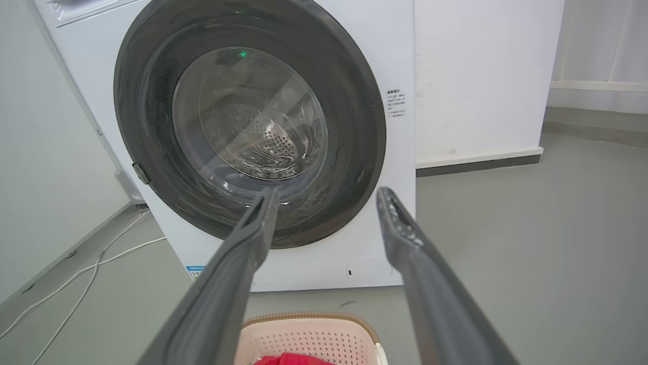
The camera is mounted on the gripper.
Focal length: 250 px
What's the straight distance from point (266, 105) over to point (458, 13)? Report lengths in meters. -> Somewhere around 0.785 metres.
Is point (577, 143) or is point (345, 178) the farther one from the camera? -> Point (577, 143) is the more distant one.
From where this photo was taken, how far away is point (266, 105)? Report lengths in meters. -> Point (266, 105) sits about 0.479 metres away.
